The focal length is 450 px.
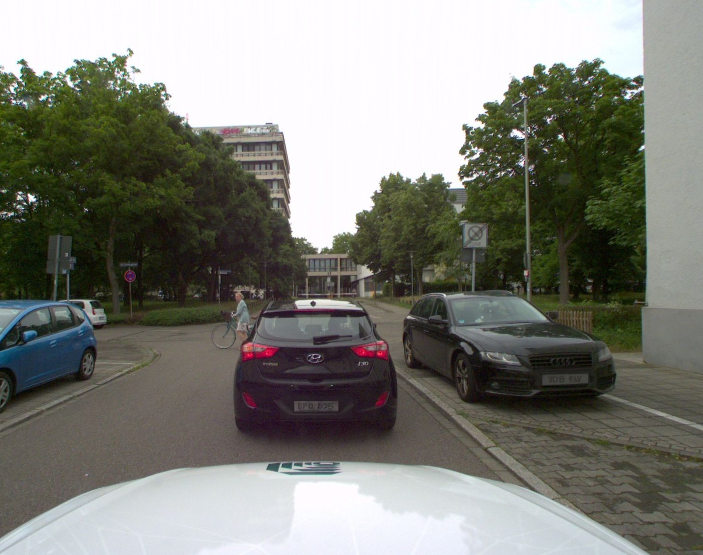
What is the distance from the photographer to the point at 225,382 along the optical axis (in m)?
7.59

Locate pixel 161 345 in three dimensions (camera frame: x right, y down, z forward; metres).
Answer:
(-6.24, 2.17, 13.83)

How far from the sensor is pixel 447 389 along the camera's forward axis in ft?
22.6

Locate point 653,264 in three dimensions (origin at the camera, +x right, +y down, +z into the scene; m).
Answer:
(5.25, -0.22, 8.75)

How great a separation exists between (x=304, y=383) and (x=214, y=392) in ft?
10.7

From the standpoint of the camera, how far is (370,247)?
48295 millimetres

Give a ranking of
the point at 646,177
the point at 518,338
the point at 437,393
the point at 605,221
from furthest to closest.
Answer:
the point at 605,221
the point at 646,177
the point at 437,393
the point at 518,338

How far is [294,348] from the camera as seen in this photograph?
4.44 metres

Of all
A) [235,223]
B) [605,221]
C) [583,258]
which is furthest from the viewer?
[583,258]

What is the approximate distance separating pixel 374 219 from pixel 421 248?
9297 mm

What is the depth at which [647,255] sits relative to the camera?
348 inches

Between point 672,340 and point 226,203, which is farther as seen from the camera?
point 226,203

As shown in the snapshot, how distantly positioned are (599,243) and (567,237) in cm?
198

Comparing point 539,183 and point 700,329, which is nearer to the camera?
point 700,329

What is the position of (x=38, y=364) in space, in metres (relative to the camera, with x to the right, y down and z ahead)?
(-4.91, 1.32, 6.38)

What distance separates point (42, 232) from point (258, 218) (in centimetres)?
1379

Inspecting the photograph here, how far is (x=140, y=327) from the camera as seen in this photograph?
21688 millimetres

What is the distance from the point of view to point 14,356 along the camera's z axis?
581 cm

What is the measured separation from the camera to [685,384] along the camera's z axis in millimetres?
6947

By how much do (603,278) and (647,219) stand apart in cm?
2678

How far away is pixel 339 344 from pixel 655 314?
22.1 feet

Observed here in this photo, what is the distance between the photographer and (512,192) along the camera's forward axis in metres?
24.0

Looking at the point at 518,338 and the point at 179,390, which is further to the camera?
the point at 179,390
